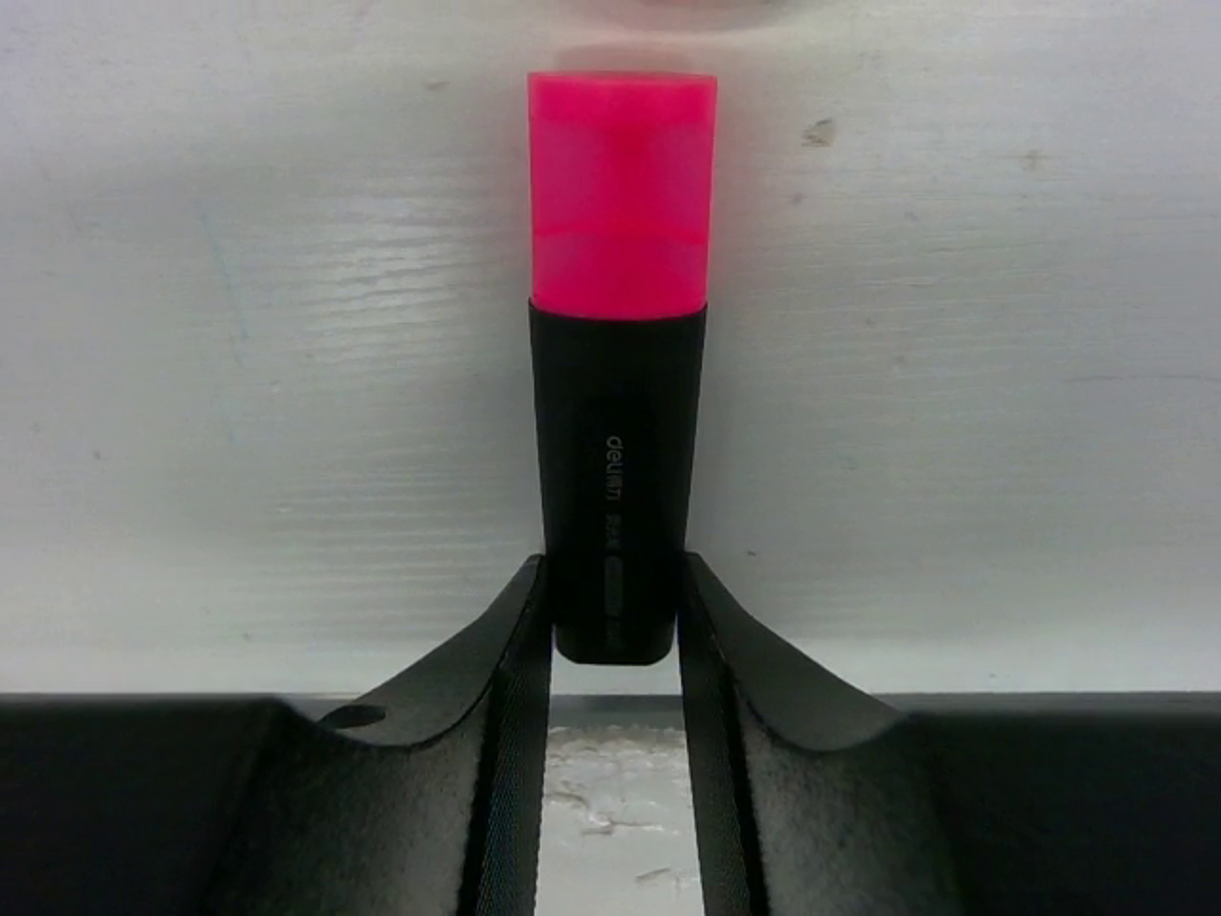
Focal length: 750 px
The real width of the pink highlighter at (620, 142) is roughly 2.6 cm.
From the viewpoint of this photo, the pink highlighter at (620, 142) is 9.7 cm away.
